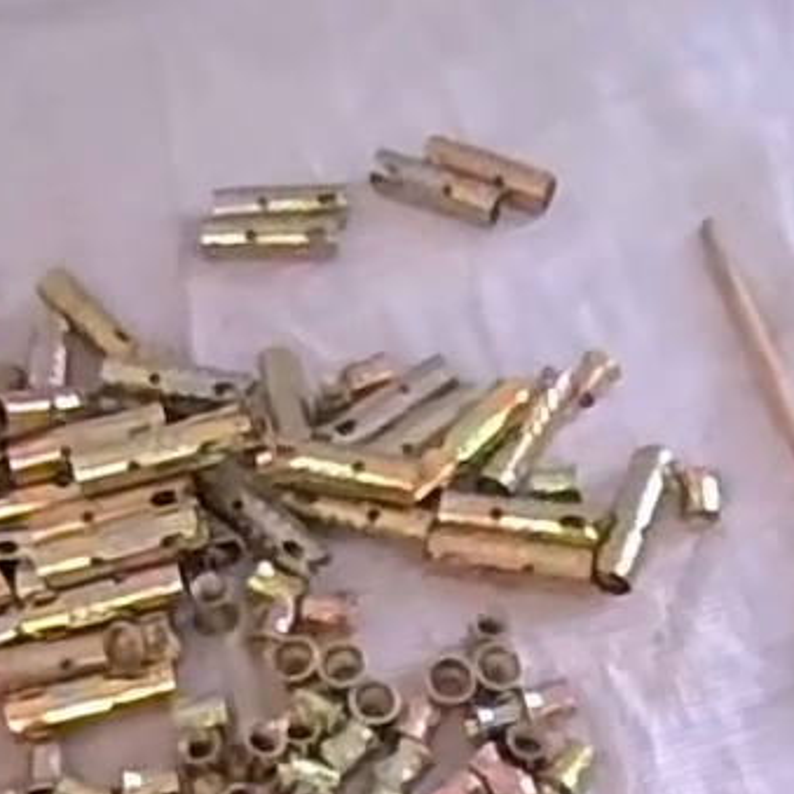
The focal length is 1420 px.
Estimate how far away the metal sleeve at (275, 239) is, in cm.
41.0
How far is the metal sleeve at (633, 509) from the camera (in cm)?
35.8
